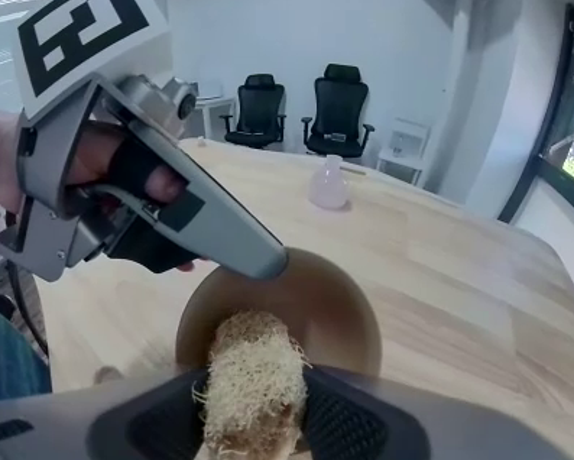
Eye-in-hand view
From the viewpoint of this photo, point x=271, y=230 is 35.5 cm away.
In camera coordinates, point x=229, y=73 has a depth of 237.5 cm.
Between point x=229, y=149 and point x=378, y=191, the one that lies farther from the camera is point x=229, y=149.
